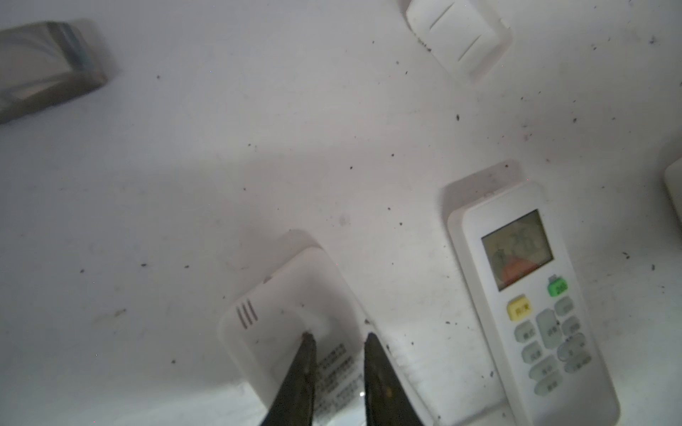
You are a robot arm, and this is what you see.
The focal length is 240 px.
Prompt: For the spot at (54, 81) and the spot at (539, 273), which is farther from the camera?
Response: Between the spot at (54, 81) and the spot at (539, 273), the one lying at greater depth is the spot at (539, 273).

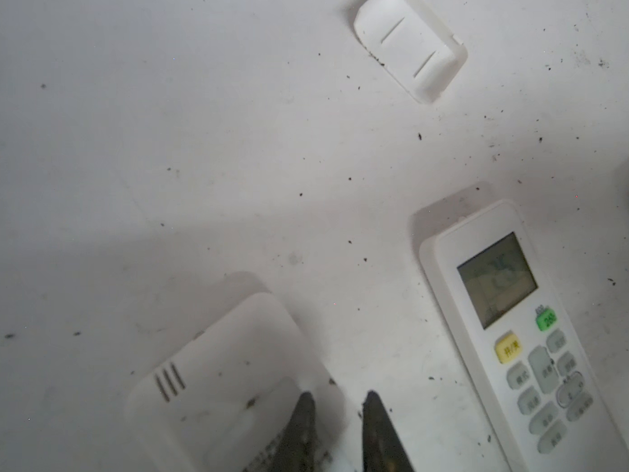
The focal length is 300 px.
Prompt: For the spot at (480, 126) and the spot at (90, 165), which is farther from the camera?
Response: Between the spot at (480, 126) and the spot at (90, 165), the one lying at greater depth is the spot at (480, 126).

